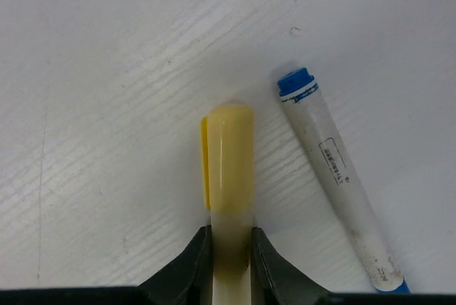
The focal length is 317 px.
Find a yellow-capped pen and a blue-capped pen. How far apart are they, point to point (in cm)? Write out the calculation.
Yellow-capped pen: at (232, 162), depth ≈ 12.0 cm
Blue-capped pen: at (336, 178), depth ≈ 14.1 cm
Offset in the image plane ≈ 4.7 cm
Depth offset = 14.1 − 12.0 = 2.1 cm
Distance = √(offset in the image plane² + depth offset²) = √(4.7² + 2.1²) = 5.1 cm
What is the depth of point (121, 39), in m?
0.127
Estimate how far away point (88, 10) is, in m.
0.123
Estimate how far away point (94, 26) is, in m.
0.125
